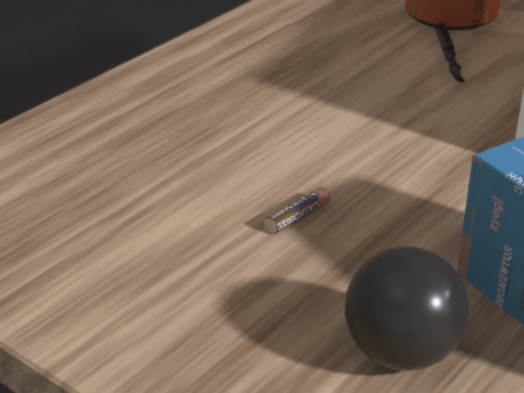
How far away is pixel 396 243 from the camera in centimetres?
55.3

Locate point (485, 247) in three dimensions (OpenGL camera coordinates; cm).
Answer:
(11.1, -2.5, -50.2)

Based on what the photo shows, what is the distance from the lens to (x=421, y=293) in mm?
437

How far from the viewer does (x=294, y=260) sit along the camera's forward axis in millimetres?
540

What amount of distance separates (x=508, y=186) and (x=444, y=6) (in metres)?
0.328

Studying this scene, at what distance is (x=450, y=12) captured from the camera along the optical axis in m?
0.771

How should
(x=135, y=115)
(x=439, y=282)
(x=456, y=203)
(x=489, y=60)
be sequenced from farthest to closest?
(x=489, y=60) → (x=135, y=115) → (x=456, y=203) → (x=439, y=282)

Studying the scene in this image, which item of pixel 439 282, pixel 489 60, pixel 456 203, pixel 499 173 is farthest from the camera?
pixel 489 60

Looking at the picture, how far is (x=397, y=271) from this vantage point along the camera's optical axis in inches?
17.45

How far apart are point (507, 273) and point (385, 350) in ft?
0.289

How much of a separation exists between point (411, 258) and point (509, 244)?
6.5cm

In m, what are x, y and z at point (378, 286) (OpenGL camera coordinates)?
(0.051, -0.039, -0.443)

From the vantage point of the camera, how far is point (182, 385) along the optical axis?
46.2 centimetres

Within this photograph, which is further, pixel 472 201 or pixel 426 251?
pixel 472 201

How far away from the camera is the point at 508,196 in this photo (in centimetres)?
47.6

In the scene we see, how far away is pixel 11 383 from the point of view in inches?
19.53

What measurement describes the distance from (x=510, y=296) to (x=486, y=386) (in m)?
0.055

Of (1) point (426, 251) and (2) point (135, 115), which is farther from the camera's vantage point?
(2) point (135, 115)

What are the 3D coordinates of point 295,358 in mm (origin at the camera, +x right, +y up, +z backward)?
(16, -76, -477)

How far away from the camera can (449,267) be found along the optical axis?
45.3cm

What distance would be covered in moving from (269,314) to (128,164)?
6.47 inches

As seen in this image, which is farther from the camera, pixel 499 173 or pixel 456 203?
pixel 456 203

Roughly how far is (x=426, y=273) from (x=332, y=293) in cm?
8.4
